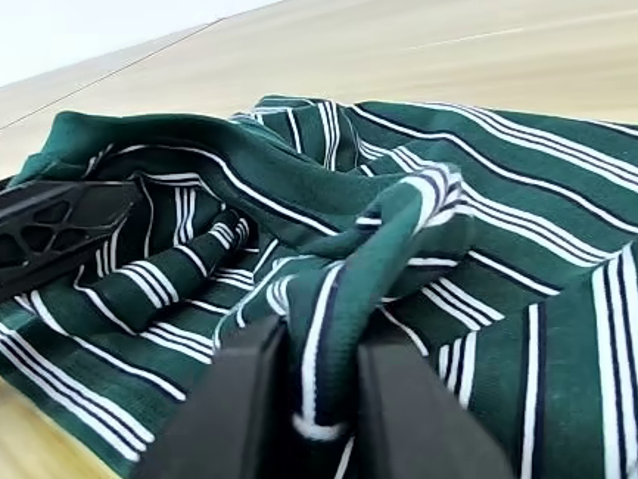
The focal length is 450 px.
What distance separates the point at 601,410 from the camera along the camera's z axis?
0.071 metres

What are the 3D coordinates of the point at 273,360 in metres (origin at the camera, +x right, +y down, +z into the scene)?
(-0.007, 0.019, 0.068)

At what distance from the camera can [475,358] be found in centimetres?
8.6

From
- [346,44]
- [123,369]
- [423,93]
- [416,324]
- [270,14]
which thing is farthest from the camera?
[270,14]

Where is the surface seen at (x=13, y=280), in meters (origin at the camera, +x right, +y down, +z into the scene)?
(-0.112, 0.015, 0.168)

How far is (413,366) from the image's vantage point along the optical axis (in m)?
0.065

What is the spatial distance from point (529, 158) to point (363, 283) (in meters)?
0.120

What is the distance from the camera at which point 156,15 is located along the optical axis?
742mm

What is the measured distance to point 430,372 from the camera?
63 millimetres

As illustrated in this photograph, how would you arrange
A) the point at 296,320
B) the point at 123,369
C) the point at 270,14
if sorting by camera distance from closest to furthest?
the point at 296,320, the point at 123,369, the point at 270,14

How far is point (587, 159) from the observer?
159 millimetres

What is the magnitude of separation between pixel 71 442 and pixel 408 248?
0.127 m

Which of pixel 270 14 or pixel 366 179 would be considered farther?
pixel 270 14

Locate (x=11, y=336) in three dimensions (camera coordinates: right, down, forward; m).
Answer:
(-0.119, 0.038, 0.176)

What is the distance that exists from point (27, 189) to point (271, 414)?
15.2cm

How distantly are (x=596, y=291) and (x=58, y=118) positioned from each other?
0.594 feet

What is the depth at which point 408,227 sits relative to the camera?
0.094 m

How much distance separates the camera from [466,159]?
18.2 cm

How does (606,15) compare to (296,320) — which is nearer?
(296,320)

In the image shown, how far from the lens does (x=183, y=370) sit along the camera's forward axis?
141mm

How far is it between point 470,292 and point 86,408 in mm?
129

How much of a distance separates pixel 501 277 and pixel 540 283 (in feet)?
0.035

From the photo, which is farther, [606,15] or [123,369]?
[606,15]
